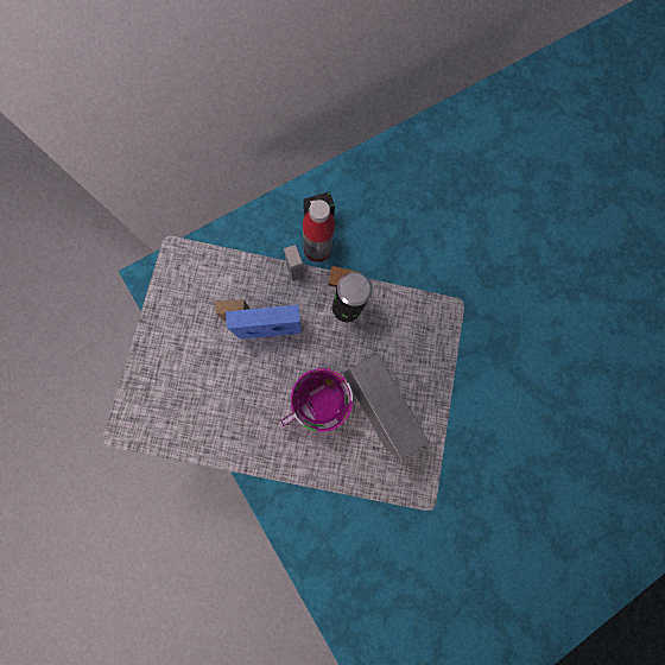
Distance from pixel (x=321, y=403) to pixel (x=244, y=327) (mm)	196 millimeters
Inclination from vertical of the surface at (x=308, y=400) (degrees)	90 degrees
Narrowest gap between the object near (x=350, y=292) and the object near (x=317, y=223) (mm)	74 millimeters
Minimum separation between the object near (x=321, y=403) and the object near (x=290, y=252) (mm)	172 millimeters
